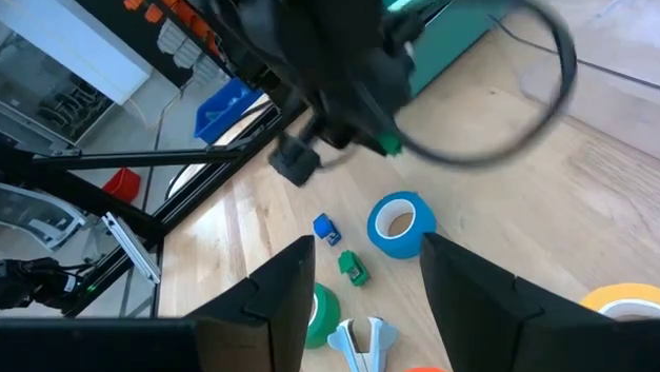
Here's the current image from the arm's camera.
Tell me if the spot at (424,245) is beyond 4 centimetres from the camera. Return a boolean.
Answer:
true
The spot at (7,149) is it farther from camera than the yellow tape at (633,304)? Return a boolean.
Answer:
true
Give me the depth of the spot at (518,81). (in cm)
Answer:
~35.8 centimetres
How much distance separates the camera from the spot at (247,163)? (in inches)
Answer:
~24.3 inches
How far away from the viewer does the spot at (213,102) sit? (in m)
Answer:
~2.420 metres
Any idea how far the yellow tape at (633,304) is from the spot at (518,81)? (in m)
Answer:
~0.245 metres
